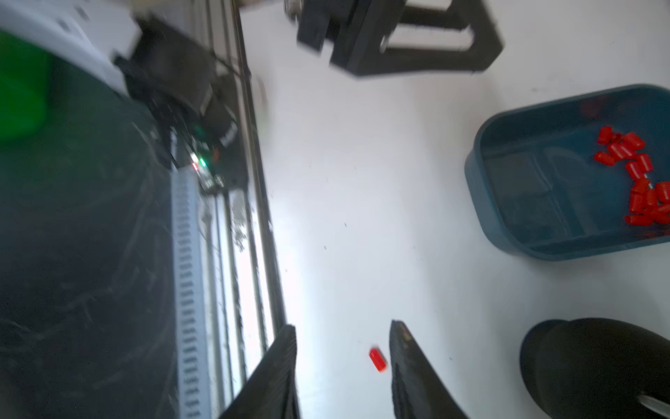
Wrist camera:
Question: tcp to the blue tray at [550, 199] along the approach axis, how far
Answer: 22.0 cm

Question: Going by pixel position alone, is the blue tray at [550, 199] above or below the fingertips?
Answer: above

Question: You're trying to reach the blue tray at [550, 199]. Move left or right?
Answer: right

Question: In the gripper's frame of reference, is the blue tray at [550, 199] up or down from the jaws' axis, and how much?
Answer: 4.5 cm down

